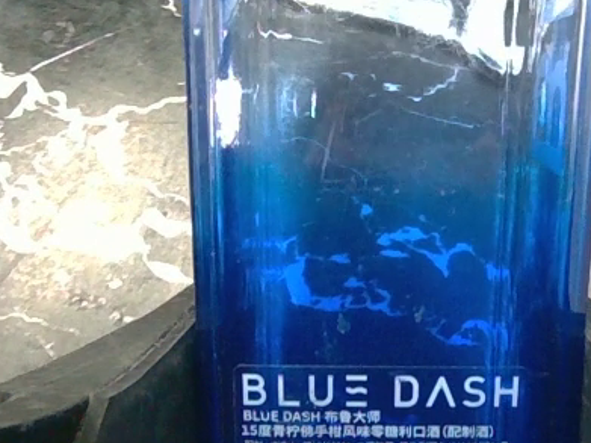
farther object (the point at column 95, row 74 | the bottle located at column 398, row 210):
the point at column 95, row 74
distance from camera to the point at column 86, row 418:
7 centimetres
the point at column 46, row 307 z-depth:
22 centimetres
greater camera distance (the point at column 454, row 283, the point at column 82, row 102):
the point at column 82, row 102
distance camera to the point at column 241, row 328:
10 centimetres
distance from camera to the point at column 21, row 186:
23 centimetres
